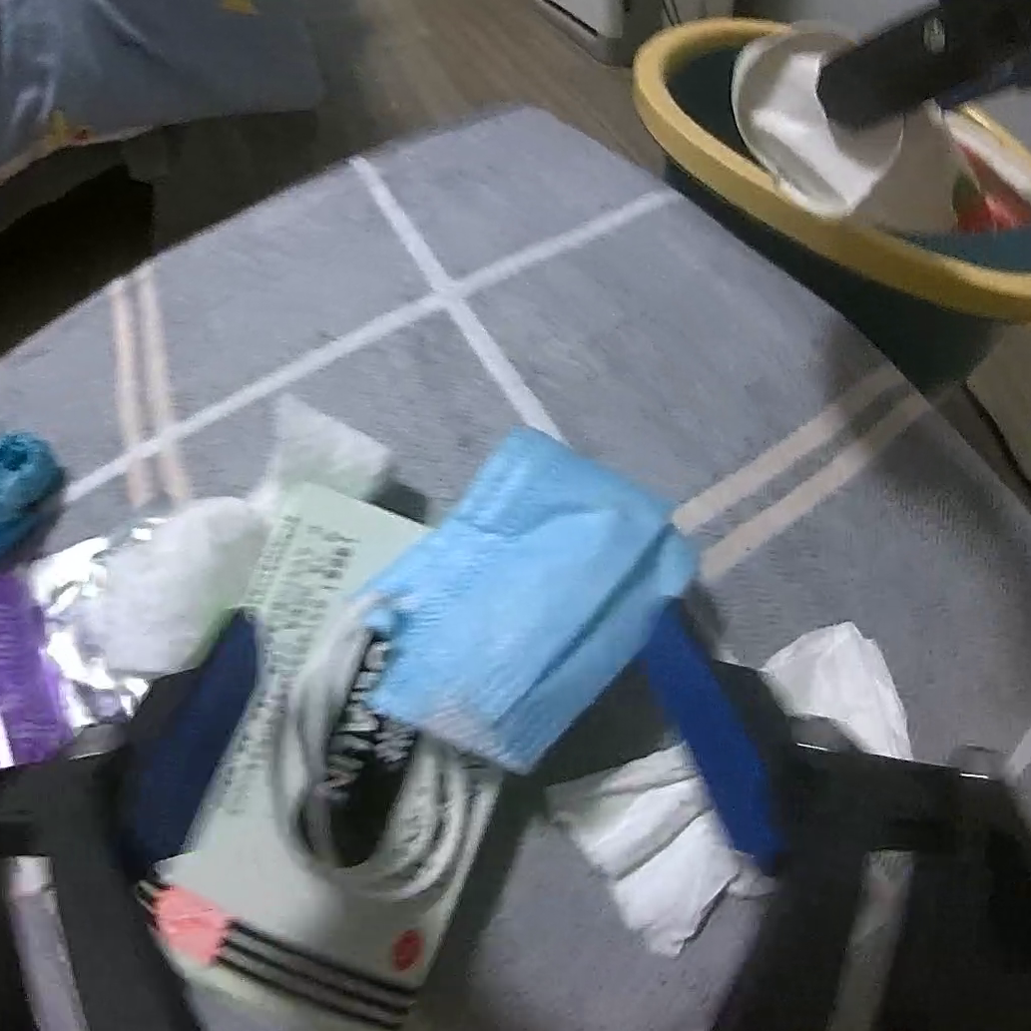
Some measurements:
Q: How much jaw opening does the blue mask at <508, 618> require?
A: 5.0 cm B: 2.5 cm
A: A
